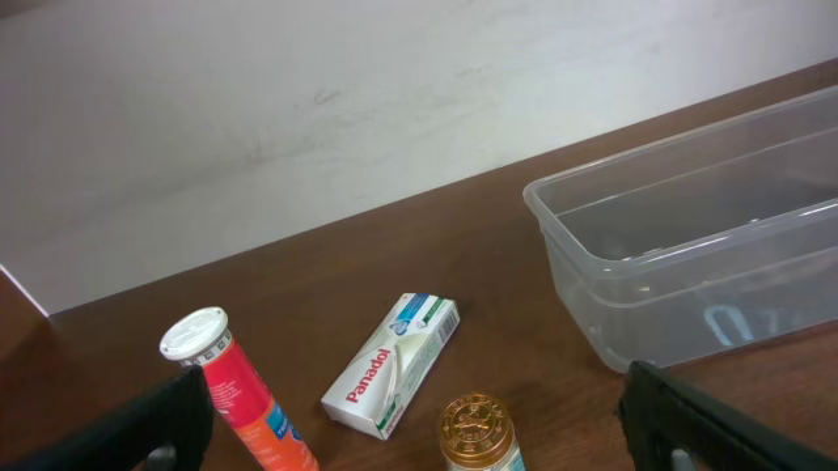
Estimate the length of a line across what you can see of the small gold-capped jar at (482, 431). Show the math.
Physical span ~ 3.7 cm
Edges: (440, 431), (513, 431)
Span in pixels = 513 - 440 = 73 px
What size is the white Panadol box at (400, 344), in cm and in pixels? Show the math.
Physical span ~ 11.7 cm
Edges: (350, 425), (430, 296)
Span in pixels = sqrt((430 - 350)**2 + (425 - 296)**2) = 152 px
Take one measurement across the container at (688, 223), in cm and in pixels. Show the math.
Physical span ~ 15.7 cm
Edges: (678, 136), (743, 345)
Span in pixels = sqrt((743 - 678)**2 + (345 - 136)**2) = 219 px
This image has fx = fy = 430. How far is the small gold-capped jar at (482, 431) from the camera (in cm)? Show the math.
Depth = focal length * physical span / span in pixels = 430 * 3.7 / 73 = 21.8 cm
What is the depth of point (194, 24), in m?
0.493
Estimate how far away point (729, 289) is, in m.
0.238
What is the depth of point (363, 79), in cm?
54.5
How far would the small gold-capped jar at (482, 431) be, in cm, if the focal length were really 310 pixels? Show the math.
Depth = focal length * physical span / span in pixels = 310 * 3.7 / 73 = 15.7 cm
